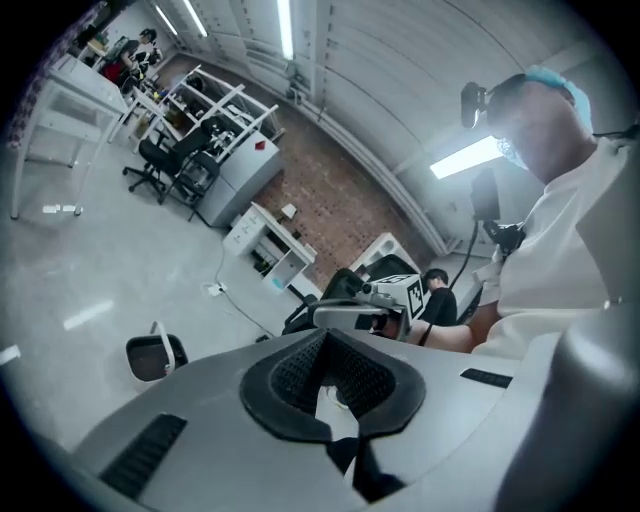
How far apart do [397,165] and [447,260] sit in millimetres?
1842

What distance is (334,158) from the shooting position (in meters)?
2.24

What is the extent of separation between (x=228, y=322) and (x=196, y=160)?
6.225ft

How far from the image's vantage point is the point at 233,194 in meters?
1.74

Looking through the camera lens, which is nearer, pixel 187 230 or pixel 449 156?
pixel 449 156

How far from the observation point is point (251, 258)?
2198 mm

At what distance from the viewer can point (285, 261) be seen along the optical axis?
2293 millimetres

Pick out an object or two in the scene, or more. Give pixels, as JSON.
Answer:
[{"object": "container", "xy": [155, 356]}]

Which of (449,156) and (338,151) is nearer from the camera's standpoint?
(449,156)

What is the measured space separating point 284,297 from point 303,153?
90.64 inches

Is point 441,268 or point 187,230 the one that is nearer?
point 187,230

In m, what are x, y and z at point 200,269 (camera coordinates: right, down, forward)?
(-1.107, 0.136, 1.164)

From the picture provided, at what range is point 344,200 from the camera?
92.48 inches

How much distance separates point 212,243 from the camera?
1605 mm

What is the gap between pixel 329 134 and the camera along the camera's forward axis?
2.10 m

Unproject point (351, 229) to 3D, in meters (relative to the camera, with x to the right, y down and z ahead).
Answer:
(0.483, -0.411, 2.419)

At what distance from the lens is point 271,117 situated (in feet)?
5.50

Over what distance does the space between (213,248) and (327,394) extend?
1926mm
